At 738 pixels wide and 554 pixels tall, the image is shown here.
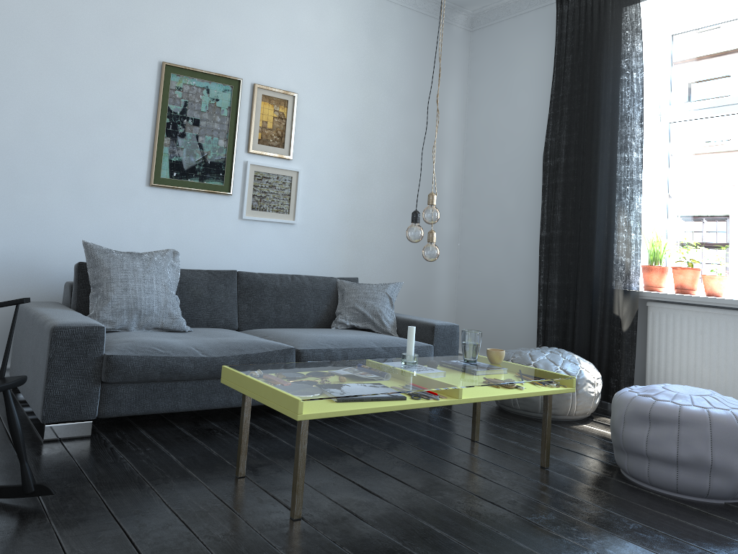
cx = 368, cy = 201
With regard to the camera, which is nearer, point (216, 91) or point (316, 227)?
point (216, 91)

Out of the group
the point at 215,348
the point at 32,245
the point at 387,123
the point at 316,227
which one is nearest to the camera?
the point at 215,348

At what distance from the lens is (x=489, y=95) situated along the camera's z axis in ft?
18.1

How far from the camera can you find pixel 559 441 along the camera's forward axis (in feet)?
10.6

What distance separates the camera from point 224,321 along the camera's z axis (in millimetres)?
3851

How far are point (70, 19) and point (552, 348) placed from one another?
3580 mm

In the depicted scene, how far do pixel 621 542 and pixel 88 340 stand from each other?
2.20 m

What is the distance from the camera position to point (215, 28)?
435 centimetres

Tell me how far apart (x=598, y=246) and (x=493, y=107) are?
168 centimetres

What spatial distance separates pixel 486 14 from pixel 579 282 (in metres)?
2.55

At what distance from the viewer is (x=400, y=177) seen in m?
5.26

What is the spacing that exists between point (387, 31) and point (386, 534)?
4.07 meters

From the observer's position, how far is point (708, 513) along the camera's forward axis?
237 cm

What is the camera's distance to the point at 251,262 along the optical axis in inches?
175

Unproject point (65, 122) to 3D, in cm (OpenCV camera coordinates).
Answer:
(-180, -47, 378)

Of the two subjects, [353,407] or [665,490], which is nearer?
[353,407]

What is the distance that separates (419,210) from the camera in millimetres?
5373

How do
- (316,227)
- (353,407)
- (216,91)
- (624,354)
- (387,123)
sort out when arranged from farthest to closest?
(387,123) > (316,227) > (216,91) > (624,354) > (353,407)

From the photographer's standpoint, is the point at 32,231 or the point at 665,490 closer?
the point at 665,490

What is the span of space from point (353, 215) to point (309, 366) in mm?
5357

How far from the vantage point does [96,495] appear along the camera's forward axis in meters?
2.12

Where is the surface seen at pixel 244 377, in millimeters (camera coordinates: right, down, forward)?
(-450, 638, 2297)

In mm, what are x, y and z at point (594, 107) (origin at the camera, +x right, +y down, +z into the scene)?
(1598, -665, 4490)
